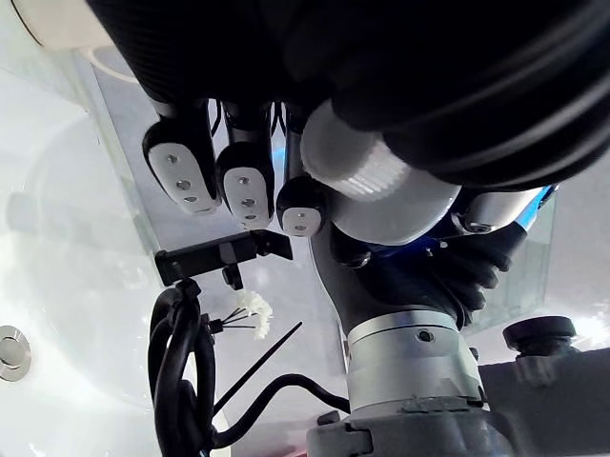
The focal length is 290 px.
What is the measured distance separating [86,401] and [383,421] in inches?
13.65

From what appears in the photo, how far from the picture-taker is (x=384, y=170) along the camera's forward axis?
0.07m

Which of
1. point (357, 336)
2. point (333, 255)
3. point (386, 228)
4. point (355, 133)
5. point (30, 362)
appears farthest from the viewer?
point (30, 362)

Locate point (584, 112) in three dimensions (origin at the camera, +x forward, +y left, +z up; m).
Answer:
(0.044, -0.042, 0.019)

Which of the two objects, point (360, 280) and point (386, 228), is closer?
point (386, 228)

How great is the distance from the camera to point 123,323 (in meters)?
0.36

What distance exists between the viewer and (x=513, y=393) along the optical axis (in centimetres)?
18.1

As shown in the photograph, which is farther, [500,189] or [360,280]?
[360,280]

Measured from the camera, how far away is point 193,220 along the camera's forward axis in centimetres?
49.9

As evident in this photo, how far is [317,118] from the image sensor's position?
6.9 centimetres

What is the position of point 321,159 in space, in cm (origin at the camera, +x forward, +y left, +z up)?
(7.4, -0.2, 2.0)

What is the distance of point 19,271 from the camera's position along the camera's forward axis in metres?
0.29

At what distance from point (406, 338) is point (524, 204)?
0.10 metres

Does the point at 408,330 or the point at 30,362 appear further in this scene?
the point at 30,362

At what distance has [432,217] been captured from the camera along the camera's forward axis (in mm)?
88

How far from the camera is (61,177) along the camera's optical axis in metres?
0.30

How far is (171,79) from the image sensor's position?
2.48 inches

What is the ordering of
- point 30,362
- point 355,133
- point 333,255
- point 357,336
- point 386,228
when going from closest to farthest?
point 355,133 < point 386,228 < point 333,255 < point 357,336 < point 30,362

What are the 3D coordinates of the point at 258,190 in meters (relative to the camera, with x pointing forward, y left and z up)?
(0.103, 0.019, 0.017)

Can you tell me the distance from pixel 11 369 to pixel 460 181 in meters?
0.39

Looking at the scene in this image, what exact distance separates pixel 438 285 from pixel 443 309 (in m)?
0.02

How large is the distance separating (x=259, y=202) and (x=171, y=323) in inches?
3.20

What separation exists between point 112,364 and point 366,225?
398mm
